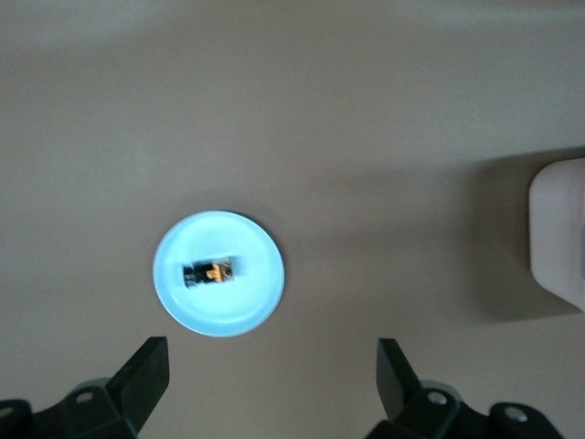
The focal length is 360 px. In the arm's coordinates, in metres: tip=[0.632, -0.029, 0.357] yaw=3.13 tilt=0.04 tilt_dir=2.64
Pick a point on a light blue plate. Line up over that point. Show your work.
Light blue plate: at (228, 308)
Where the gripper would land: (280, 240)
Offset right in the picture ≈ -0.078 m
Offset up in the picture ≈ -0.102 m
Picture right, in the arm's axes = (cos(yaw), sin(yaw)) = (cos(3.13), sin(3.13)) = (-1.000, 0.012)
Picture up, in the arm's axes = (-sin(yaw), cos(yaw)) = (-0.012, -1.000)
Move = offset right * picture right + offset up * picture up = -0.078 * (-1.000, 0.012) + (-0.102) * (-0.012, -1.000) = (0.079, 0.101) m
Target = tip + move = (0.632, -0.029) + (0.079, 0.101) = (0.711, 0.072) m
Distance to move = sqrt(0.079^2 + 0.101^2) = 0.128 m
Lined up already (within 0.02 m)? 0.128 >= 0.02, so no
